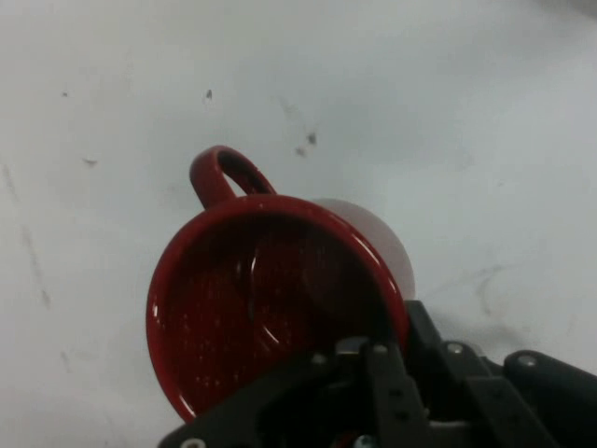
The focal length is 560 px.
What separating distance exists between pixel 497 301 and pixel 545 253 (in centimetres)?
4.1

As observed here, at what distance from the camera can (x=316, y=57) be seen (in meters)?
0.381

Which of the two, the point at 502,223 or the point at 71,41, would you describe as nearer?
the point at 502,223

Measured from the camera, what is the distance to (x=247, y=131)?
38.9cm

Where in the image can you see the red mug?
(271, 299)

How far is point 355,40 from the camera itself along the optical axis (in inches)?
14.78

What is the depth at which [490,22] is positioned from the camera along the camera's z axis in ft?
1.176

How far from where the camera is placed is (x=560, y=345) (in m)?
0.344

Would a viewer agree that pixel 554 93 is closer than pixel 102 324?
Yes

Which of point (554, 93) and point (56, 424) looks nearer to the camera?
point (554, 93)

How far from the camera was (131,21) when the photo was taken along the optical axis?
1.341ft

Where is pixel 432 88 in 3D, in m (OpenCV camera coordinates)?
(0.086, -0.087, 0.364)

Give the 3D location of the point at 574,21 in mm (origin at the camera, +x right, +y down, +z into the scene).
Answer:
(168, -124, 349)

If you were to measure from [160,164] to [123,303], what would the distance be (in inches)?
4.06

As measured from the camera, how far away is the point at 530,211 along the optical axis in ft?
1.147

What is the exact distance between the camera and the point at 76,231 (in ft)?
1.360

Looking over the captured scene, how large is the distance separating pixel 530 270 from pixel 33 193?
0.351 m

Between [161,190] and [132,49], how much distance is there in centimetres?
10.5
